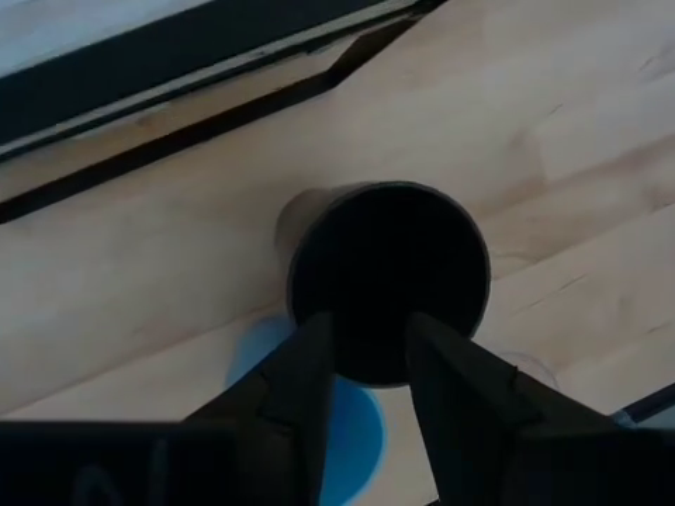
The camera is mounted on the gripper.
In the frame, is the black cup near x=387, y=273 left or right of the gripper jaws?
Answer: Right.
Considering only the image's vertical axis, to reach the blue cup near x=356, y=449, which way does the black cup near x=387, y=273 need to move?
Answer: Down.
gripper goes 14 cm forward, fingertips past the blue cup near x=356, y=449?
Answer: Yes.
